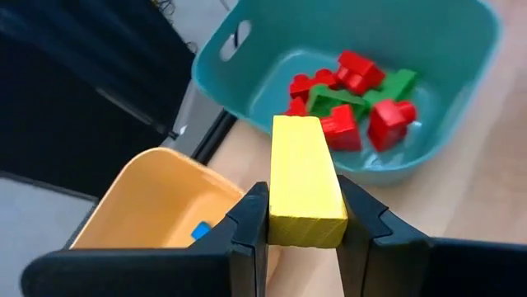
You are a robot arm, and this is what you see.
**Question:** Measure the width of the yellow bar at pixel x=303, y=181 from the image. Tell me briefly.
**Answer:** It measures about 1 in.

